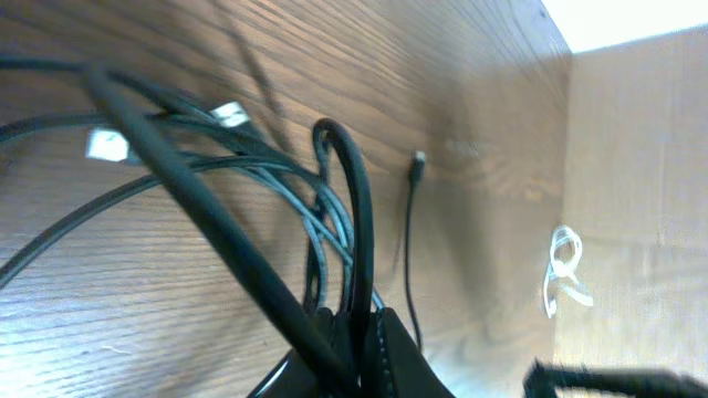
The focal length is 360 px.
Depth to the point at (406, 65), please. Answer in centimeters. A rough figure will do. around 33 cm
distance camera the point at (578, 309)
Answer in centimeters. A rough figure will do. around 75 cm
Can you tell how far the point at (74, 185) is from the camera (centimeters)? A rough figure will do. around 15 cm
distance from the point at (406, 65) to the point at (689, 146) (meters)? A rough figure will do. around 0.65 m
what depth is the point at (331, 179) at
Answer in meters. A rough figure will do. around 0.26 m
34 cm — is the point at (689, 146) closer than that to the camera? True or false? false
